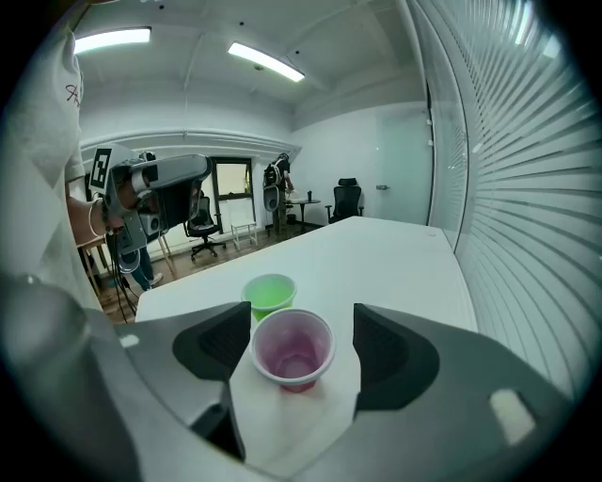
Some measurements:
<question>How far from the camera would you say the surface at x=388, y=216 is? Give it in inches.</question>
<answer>around 90.2 inches</answer>
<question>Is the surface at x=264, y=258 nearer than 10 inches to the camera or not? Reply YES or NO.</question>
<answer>NO</answer>
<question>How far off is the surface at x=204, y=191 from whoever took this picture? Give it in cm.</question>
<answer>around 269.2 centimeters</answer>
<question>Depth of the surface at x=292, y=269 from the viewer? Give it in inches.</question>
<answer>around 15.6 inches</answer>
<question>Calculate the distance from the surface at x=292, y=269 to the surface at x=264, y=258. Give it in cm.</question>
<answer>around 11.8 centimeters</answer>
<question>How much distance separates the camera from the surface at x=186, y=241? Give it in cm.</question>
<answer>around 249.4 centimeters</answer>
